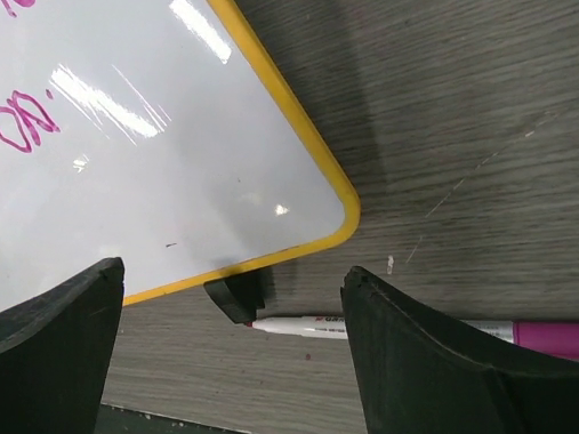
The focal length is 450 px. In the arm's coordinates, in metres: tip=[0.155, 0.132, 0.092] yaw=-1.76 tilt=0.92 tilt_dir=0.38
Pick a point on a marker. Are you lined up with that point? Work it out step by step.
Marker: pixel (569, 340)
Where the gripper would land if lowered vertically: (309, 247)
Gap right in the picture: about 0.096 m
Gap up in the picture: about -0.028 m
Picture right, in the arm's axes = (cos(yaw), sin(yaw)) = (cos(-1.76), sin(-1.76)) = (-0.188, -0.982)
Picture up, in the arm's axes = (-sin(yaw), cos(yaw)) = (0.982, -0.188)
Move = gap right * picture right + gap up * picture up = 0.096 * (-0.188, -0.982) + (-0.028) * (0.982, -0.188) = (-0.046, -0.089) m
Goal = tip + move = (0.155, 0.132) + (-0.046, -0.089) = (0.109, 0.043) m
Length of the move = sqrt((-0.046)^2 + (-0.089)^2) = 0.100 m
Lined up (within 0.02 m)? 0.100 >= 0.02, so no
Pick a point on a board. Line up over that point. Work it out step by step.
Board: pixel (81, 106)
Where the gripper would land if lowered vertically: (309, 247)
Gap right in the picture: about -0.077 m
Gap up in the picture: about 0.060 m
Picture right, in the arm's axes = (cos(yaw), sin(yaw)) = (cos(-1.76), sin(-1.76)) = (-0.188, -0.982)
Picture up, in the arm's axes = (-sin(yaw), cos(yaw)) = (0.982, -0.188)
Move = gap right * picture right + gap up * picture up = -0.077 * (-0.188, -0.982) + 0.060 * (0.982, -0.188) = (0.073, 0.064) m
Goal = tip + move = (0.155, 0.132) + (0.073, 0.064) = (0.228, 0.196) m
Length of the move = sqrt(0.073^2 + 0.064^2) = 0.097 m
Lined up before moving (within 0.02 m)? 0.097 >= 0.02, so no
